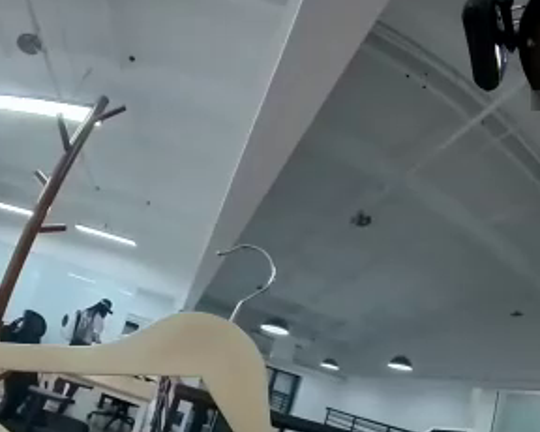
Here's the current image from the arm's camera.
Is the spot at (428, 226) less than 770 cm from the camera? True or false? true
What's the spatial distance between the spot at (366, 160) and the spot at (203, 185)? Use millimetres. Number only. 2379
